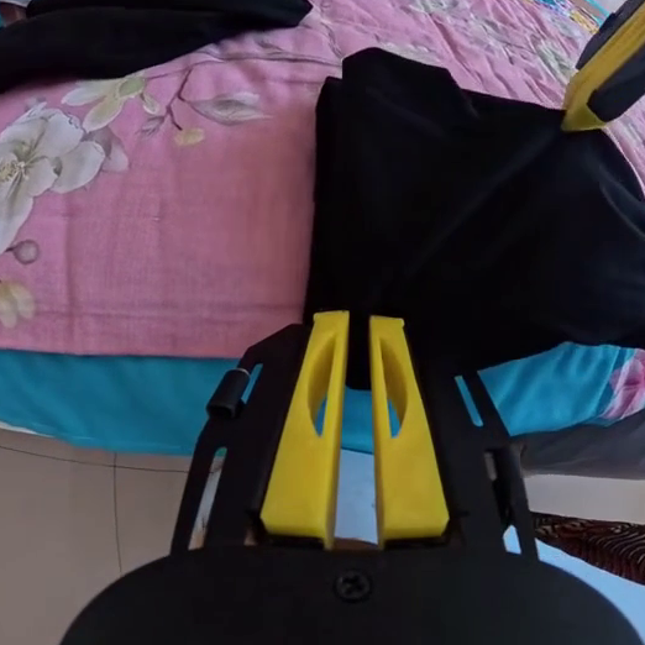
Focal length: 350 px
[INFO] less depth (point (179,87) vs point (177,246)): Point (177,246).
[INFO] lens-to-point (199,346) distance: 20.1 cm.
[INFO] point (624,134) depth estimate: 35.5 cm.
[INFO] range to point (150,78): 22.9 cm.
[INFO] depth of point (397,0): 37.4 cm.
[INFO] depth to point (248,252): 20.9 cm.
